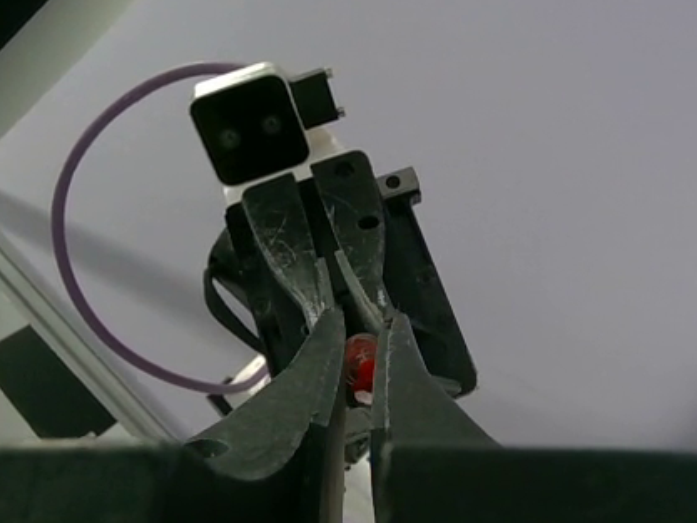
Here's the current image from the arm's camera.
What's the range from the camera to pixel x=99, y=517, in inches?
Roughly 1.3 inches from the viewpoint.
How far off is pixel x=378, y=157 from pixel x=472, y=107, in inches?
Just about 5.2 inches.
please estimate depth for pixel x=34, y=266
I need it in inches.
Depth: 34.9 inches.
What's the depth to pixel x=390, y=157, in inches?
The camera is 32.1 inches from pixel x=390, y=157.
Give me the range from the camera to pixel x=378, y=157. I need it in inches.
It's roughly 32.2 inches from the lens.
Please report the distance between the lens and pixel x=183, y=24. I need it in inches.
Roughly 33.8 inches.
